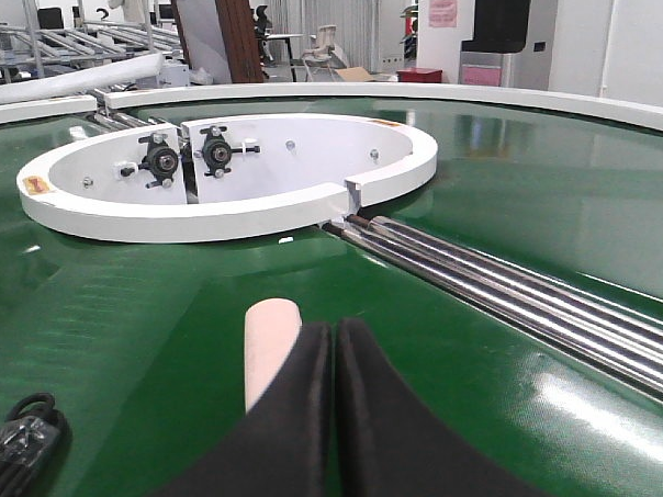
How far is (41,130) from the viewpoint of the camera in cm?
125.0

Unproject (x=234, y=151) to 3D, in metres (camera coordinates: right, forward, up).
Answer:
(-0.204, 1.136, 0.204)

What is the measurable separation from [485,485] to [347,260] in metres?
0.521

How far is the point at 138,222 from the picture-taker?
24.05 inches

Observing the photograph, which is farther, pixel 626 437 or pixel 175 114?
pixel 175 114

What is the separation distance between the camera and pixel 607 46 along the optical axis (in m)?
3.261

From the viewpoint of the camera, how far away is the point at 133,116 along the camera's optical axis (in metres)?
1.405

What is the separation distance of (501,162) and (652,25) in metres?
2.777

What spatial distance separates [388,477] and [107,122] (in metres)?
1.432

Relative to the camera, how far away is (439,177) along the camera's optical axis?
86.5cm

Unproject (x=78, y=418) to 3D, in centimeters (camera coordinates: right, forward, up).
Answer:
(-17.0, 37.3, -11.4)

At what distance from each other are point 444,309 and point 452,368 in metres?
0.082

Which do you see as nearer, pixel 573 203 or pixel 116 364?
pixel 116 364

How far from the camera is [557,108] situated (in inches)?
52.09

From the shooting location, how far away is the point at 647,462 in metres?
0.323

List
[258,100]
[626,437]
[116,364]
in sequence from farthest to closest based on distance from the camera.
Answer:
[258,100], [116,364], [626,437]

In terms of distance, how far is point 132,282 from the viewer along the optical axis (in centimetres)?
54.5

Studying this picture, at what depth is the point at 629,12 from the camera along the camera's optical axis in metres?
3.076

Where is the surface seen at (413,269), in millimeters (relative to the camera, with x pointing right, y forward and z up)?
(85, 562, -21)

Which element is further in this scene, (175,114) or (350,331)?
(175,114)

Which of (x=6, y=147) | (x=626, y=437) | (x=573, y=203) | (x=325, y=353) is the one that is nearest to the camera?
(x=325, y=353)

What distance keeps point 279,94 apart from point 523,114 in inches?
29.10

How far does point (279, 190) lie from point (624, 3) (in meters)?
2.919
